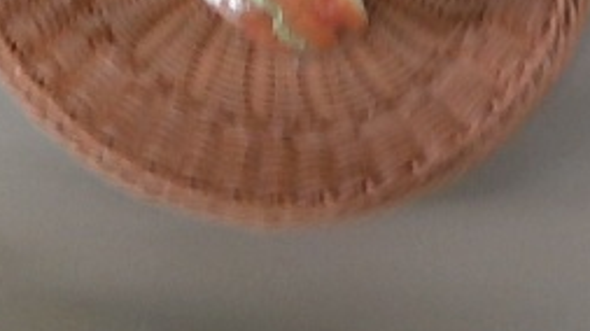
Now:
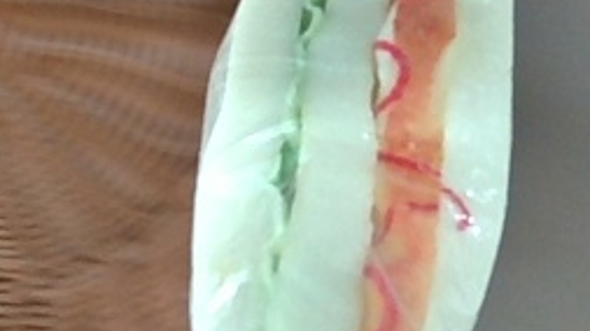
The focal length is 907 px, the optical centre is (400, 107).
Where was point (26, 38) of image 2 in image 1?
out of view
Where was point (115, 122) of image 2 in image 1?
out of view
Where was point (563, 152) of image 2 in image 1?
out of view
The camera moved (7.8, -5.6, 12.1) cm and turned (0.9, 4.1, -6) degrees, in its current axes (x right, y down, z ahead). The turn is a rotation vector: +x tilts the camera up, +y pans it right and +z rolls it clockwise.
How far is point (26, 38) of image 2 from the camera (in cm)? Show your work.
Same point in image 1: out of view, so can't triangulate
Depth: about 31.2 cm
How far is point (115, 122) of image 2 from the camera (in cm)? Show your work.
Same point in image 1: out of view, so can't triangulate
Depth: about 31.9 cm
